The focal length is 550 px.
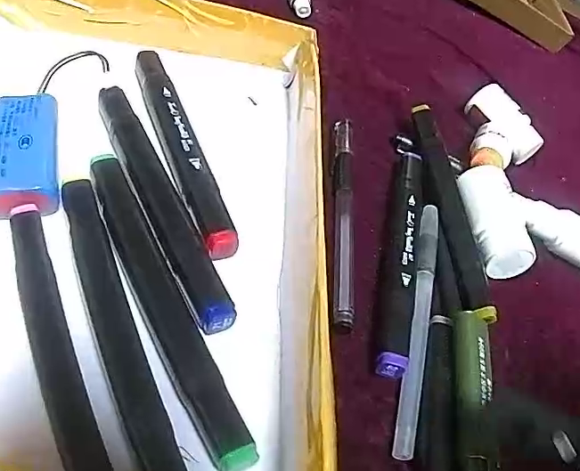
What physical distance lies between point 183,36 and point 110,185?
0.417 ft

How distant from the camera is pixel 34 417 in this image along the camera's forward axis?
158mm

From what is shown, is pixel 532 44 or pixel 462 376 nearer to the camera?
pixel 462 376

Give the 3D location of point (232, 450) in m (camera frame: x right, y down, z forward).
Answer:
(-0.019, 0.065, 0.159)

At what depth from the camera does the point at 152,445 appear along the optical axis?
6.05 inches

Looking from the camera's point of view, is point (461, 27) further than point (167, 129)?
Yes

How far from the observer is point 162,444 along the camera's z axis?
15.4cm

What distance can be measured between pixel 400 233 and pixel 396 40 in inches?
9.61

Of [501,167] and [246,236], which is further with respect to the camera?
[501,167]

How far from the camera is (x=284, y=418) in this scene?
18.2 cm

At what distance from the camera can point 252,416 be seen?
18.4 cm

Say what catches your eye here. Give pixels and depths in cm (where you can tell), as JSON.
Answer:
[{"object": "gold-rimmed white tray", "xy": [312, 313], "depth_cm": 17.5}, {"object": "blue battery pack", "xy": [20, 158], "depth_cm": 20.9}, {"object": "green marker", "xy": [477, 385]}]

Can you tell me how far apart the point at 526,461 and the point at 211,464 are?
0.482 ft

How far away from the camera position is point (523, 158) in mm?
369

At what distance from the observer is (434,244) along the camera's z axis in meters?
0.27

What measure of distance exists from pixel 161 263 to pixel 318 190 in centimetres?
6.4

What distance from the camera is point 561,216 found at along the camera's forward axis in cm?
30.9

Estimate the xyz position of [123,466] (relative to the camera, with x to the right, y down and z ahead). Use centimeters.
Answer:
(-5.4, 7.0, 15.6)
